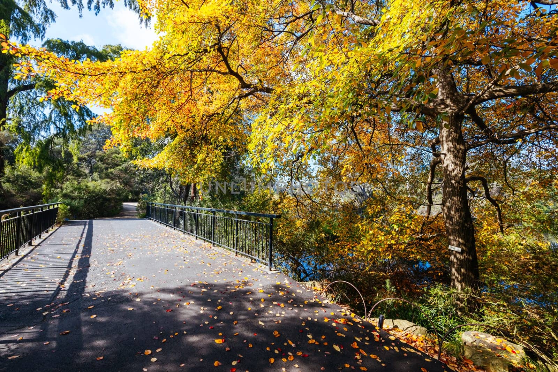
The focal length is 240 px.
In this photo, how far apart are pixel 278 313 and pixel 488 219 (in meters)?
6.71

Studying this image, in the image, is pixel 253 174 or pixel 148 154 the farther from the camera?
pixel 148 154

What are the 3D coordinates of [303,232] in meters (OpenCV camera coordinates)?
(0.81, 1.55, 7.90)

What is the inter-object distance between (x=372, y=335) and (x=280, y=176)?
5541 mm

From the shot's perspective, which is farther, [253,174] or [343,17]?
[253,174]

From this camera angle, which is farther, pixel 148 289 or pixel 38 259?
pixel 38 259

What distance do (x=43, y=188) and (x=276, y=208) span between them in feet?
52.2

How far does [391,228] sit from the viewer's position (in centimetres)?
617

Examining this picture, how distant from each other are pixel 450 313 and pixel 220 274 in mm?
3962

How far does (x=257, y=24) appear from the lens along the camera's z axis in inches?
224

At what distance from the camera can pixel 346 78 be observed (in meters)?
3.31

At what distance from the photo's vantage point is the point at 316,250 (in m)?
7.53

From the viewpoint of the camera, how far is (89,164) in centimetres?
3503

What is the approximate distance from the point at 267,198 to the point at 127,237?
198 inches

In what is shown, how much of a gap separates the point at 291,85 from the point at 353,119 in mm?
2737

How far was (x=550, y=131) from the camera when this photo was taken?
14.9ft

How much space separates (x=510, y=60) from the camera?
373cm

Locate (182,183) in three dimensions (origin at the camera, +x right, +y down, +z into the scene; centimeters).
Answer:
(-435, -11, 1077)

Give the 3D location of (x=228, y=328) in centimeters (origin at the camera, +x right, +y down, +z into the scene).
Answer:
(-59, 166, 278)

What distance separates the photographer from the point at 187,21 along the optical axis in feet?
15.8

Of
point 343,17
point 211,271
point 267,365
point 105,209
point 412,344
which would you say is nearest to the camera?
point 267,365

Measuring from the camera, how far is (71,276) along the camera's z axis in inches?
168

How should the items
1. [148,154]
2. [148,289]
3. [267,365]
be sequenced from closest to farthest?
[267,365] < [148,289] < [148,154]
